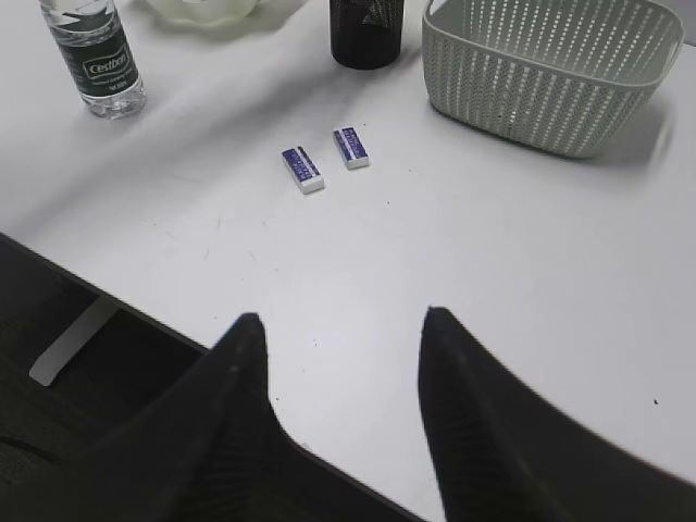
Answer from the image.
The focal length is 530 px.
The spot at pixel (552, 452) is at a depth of 2.7 inches.
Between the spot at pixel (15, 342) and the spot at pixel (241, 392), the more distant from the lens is the spot at pixel (15, 342).
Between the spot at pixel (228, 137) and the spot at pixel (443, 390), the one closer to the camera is the spot at pixel (443, 390).
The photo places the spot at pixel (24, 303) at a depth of 49.4 inches.
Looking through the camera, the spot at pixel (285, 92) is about 21.5 inches away.
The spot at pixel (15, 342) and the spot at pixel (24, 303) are 3.9 inches apart.
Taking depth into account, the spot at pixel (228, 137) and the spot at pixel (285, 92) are 3.3 inches apart.
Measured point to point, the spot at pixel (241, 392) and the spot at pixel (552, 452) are 2.1 inches apart.
